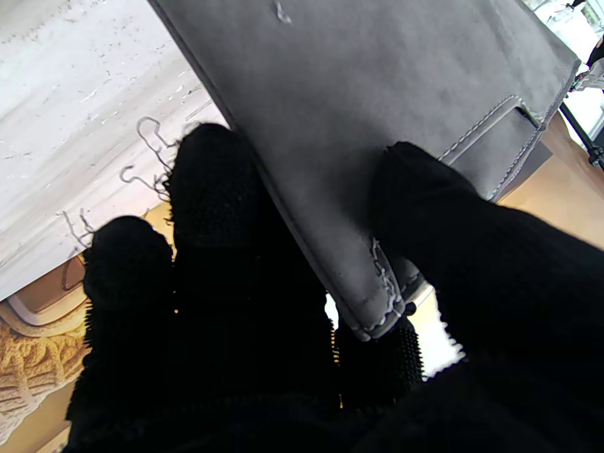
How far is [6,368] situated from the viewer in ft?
1.341

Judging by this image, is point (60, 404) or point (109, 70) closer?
point (109, 70)

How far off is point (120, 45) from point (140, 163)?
0.175 m

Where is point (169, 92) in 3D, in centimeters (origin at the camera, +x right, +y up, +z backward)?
(-10.2, 10.3, -25.9)

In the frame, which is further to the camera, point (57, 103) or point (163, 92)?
point (163, 92)

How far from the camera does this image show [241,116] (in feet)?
0.301

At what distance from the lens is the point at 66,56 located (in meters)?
0.165

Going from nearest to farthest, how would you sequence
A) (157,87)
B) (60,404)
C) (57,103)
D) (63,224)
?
(57,103) < (157,87) < (63,224) < (60,404)

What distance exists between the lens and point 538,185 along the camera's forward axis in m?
0.863

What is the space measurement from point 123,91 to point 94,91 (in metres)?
0.021

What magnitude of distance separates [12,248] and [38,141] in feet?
0.572

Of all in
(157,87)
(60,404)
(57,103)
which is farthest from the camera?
(60,404)

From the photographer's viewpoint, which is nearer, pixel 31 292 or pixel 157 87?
pixel 157 87

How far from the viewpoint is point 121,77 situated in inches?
8.12

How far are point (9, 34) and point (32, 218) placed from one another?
0.206m

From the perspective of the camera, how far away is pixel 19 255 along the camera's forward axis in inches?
13.47

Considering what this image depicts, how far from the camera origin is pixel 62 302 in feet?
1.477

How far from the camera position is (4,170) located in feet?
0.684

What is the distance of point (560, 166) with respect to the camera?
91.8 cm

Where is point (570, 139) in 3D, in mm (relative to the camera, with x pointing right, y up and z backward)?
(745, 242, -980)

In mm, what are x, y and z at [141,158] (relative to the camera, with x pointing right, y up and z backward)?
(-159, 67, -332)

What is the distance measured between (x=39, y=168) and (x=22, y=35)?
0.398 ft

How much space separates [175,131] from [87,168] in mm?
88
